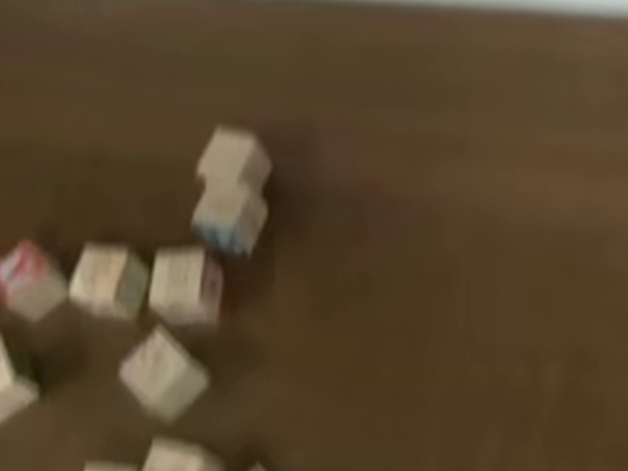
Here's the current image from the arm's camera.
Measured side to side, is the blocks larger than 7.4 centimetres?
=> nope
